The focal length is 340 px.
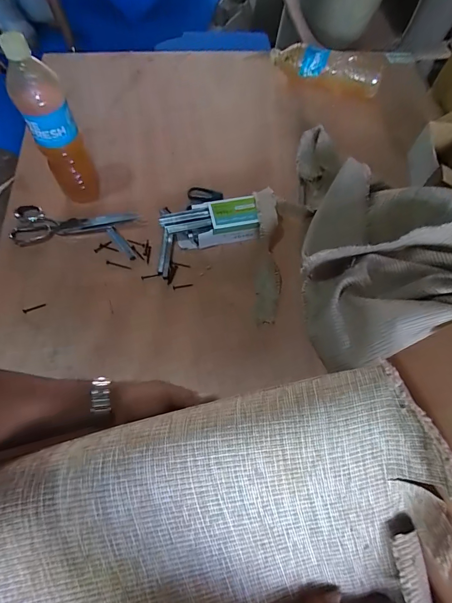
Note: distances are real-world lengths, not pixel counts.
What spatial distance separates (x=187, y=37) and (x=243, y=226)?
1.128 metres

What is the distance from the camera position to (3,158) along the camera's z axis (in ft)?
5.142

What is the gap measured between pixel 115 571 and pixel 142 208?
603 millimetres

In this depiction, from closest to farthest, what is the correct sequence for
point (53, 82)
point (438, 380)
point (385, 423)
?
point (438, 380), point (385, 423), point (53, 82)

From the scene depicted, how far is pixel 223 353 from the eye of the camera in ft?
2.003

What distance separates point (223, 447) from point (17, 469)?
0.687ft

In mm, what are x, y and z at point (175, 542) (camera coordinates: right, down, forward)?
(-49, 231, 323)

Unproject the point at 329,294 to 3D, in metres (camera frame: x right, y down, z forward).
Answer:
(0.153, -0.010, 0.498)

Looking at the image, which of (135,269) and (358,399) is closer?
(358,399)

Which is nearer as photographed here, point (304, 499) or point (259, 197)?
point (304, 499)

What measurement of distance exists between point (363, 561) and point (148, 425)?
0.274 meters

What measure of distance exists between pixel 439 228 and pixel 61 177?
644 mm

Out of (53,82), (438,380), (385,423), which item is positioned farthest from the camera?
(53,82)

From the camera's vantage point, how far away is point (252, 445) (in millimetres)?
331

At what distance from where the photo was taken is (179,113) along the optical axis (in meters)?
0.868

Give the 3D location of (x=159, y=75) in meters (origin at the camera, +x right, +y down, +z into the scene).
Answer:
(-0.165, -0.560, 0.833)

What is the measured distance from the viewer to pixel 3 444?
14.63 inches

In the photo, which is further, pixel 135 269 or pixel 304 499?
pixel 135 269

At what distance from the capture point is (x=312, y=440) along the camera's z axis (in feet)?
1.093

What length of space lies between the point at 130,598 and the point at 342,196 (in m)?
0.652

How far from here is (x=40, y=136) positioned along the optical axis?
0.536 meters

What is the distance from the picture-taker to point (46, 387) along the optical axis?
37.7cm

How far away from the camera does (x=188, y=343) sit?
612 millimetres
